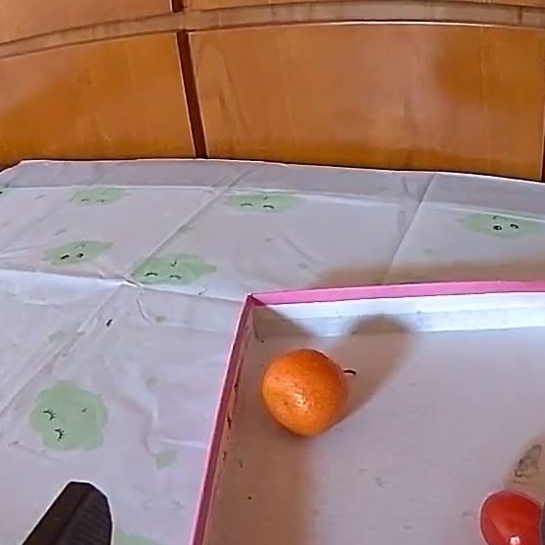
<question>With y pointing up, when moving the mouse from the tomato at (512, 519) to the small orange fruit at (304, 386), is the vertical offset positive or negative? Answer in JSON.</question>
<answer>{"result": "positive"}</answer>
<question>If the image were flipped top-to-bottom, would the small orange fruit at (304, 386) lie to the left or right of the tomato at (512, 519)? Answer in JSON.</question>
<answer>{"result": "left"}</answer>
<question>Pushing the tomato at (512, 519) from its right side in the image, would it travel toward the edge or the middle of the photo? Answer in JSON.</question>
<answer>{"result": "the middle"}</answer>
